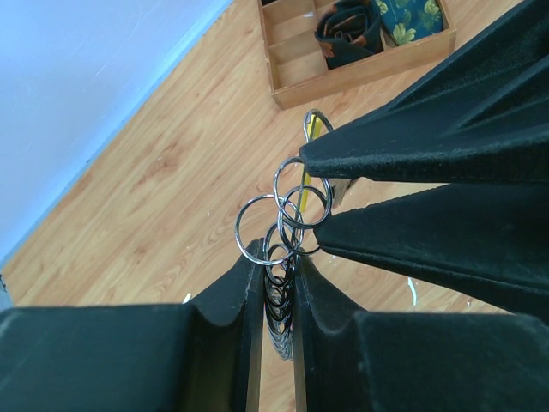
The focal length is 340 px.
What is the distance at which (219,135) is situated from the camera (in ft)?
1.911

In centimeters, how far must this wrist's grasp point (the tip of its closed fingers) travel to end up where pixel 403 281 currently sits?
32.0

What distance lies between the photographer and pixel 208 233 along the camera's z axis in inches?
21.31

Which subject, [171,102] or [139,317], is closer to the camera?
[139,317]

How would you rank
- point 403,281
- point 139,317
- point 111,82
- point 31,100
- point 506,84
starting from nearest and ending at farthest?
1. point 139,317
2. point 506,84
3. point 403,281
4. point 31,100
5. point 111,82

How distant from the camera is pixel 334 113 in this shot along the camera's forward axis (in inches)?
20.16

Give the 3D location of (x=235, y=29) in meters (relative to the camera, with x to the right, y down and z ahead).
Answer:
(-0.084, -0.341, 0.632)

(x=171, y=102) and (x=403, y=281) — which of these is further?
(x=171, y=102)

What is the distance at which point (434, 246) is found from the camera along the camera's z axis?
88mm

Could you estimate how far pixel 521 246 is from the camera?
8.1 centimetres

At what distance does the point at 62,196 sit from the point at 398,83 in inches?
26.83

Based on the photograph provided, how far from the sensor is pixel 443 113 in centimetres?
8.0

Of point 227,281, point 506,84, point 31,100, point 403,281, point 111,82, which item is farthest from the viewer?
point 111,82

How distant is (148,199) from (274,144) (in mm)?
252

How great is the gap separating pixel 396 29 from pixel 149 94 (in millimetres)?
475

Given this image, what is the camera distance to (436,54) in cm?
46.1

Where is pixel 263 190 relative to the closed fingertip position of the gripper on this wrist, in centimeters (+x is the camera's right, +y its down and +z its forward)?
(-2.4, -4.8, 37.4)

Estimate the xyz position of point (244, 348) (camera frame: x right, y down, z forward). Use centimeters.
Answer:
(-0.7, 2.7, 6.5)

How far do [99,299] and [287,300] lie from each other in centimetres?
58.4

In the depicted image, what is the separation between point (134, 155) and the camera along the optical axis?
0.646 meters

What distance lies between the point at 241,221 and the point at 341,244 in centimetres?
43.3

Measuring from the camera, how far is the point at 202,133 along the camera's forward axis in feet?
1.959

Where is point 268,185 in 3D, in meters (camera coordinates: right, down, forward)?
(-0.017, -0.036, 0.522)

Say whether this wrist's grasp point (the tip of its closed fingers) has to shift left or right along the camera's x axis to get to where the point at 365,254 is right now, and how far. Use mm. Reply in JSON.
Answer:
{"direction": "right", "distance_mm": 25}

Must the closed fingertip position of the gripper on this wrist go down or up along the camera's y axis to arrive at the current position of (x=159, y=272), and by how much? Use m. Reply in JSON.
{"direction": "down", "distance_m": 0.087}

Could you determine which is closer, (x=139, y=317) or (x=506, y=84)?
(x=139, y=317)

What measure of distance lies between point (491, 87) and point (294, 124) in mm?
463
